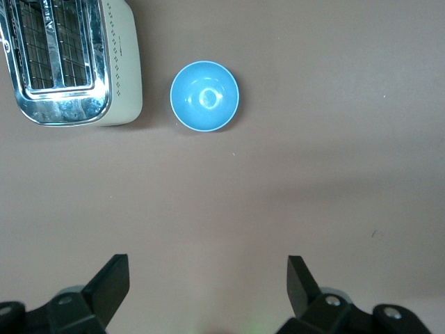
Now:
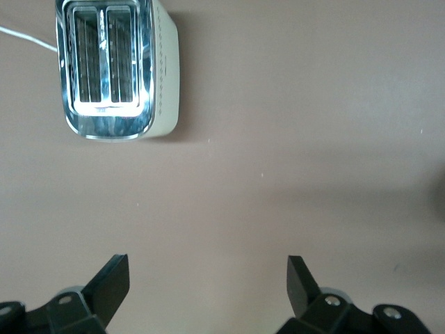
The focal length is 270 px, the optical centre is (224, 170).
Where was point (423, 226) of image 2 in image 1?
[396, 191]
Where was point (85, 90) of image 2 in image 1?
[38, 76]
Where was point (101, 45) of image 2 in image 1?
[47, 27]
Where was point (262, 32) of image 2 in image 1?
[219, 10]
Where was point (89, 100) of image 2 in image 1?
[43, 87]
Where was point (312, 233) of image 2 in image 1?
[289, 209]
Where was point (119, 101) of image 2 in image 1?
[75, 85]
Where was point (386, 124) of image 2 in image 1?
[351, 93]
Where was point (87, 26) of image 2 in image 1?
[33, 10]
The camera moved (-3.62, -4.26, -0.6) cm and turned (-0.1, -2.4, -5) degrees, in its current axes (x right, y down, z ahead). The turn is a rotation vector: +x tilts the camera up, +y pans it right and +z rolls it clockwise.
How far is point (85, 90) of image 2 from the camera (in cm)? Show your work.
Match in image 1: (38, 76)
Lens distortion: small
Without the rotation = (38, 76) rotated by (0.1, 2.4, 5) degrees = (63, 63)
Shift in y = 63 - 90 = -27 px
Pixels from centre = 63 - 170 = -107 px
Depth = (focal length * move down - pixels from centre * move ahead) / shift = (270 * (-4.26) - (-107) * (-0.6)) / (-27) = (-1150.2 - 64.2) / (-27) = -1214.4 / (-27) = 45.0 cm
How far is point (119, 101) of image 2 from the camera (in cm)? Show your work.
Match in image 1: (75, 85)
Lens distortion: small
Without the rotation = (75, 85) rotated by (0.1, 2.4, 5) degrees = (97, 74)
Shift in y = 74 - 101 = -27 px
Pixels from centre = 74 - 170 = -96 px
Depth = (focal length * move down - pixels from centre * move ahead) / shift = (270 * (-4.26) - (-96) * (-0.6)) / (-27) = (-1150.2 - 57.6) / (-27) = -1207.8 / (-27) = 44.7 cm
